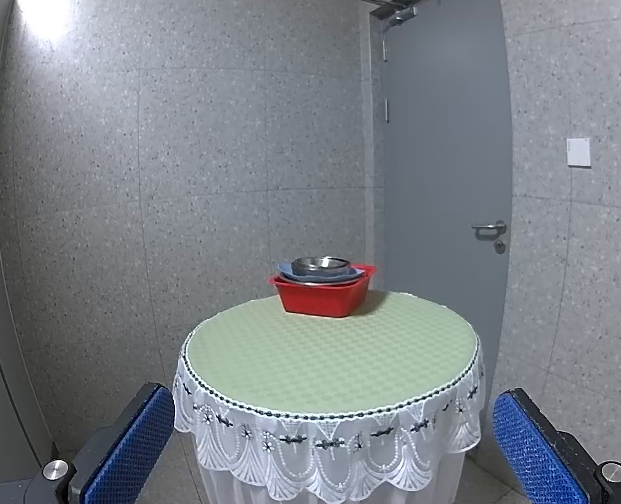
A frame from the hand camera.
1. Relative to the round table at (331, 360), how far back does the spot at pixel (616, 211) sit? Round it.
19 cm
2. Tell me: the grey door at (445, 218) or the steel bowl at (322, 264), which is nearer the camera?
The steel bowl
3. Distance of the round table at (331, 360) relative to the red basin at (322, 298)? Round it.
20 cm
